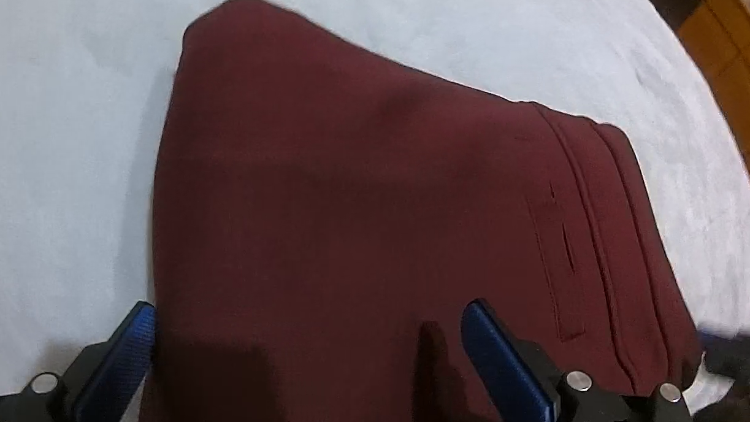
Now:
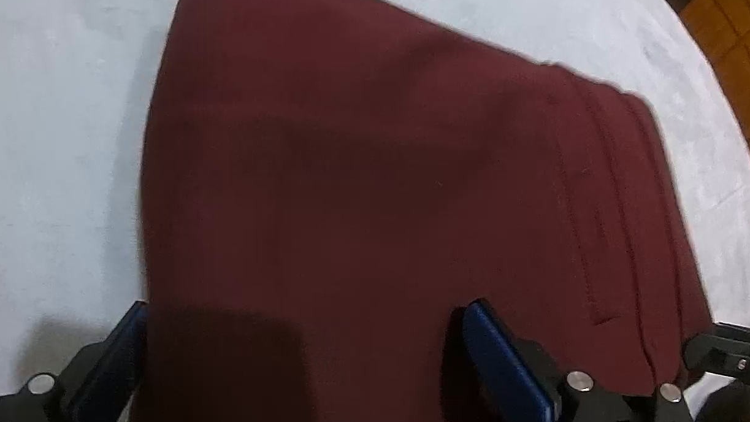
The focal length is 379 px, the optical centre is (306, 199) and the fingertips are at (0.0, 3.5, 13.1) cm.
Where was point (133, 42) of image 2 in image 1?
[142, 79]
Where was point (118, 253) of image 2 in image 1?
[129, 273]
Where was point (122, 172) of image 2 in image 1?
[134, 201]
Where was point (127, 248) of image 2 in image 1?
[136, 268]
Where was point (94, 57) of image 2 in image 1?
[105, 93]
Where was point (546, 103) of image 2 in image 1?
[521, 139]
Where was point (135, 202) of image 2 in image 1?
[146, 227]
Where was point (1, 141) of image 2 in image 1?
[19, 168]
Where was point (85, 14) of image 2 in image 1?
[95, 49]
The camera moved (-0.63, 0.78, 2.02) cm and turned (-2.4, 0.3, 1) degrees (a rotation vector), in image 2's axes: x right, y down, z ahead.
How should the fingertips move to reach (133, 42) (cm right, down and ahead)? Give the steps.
In image 1: (142, 79)
Lens distortion: too large to triangulate
Depth by eye: about 17.9 cm
Right of the camera: about -9.5 cm
Down from the camera: about -8.6 cm
From the fingertips = (right, down, depth) - fingertips = (-9.5, -8.6, 17.9) - (0.0, 3.5, 13.1) = (-9.5, -12.1, 4.8) cm
Between the fingers? no
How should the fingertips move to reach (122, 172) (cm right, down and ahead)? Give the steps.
In image 1: (134, 201)
Lens distortion: too large to triangulate
Depth by eye: about 15.2 cm
Right of the camera: about -8.1 cm
Down from the camera: about -1.2 cm
From the fingertips = (right, down, depth) - fingertips = (-8.1, -1.2, 15.2) - (0.0, 3.5, 13.1) = (-8.1, -4.7, 2.1) cm
Between the fingers? no
